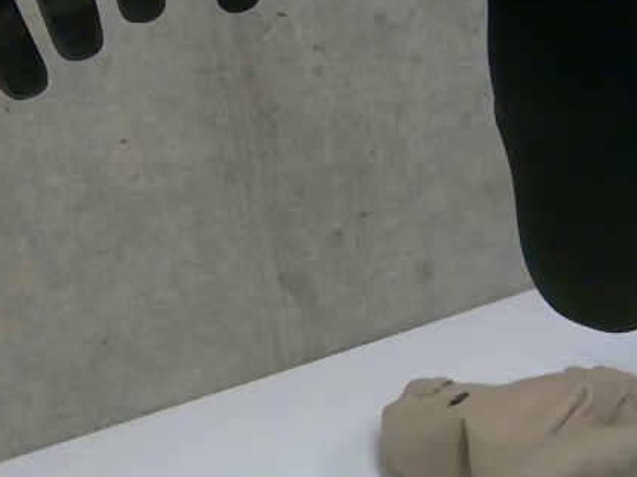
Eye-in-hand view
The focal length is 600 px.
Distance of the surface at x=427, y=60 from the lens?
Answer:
0.774 meters
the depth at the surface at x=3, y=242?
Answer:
0.604 meters
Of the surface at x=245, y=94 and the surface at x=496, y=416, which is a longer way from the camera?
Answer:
the surface at x=245, y=94
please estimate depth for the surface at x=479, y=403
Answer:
0.451 meters
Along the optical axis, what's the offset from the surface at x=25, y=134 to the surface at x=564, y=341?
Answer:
0.114 meters
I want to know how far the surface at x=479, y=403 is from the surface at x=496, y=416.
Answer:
0.028 meters
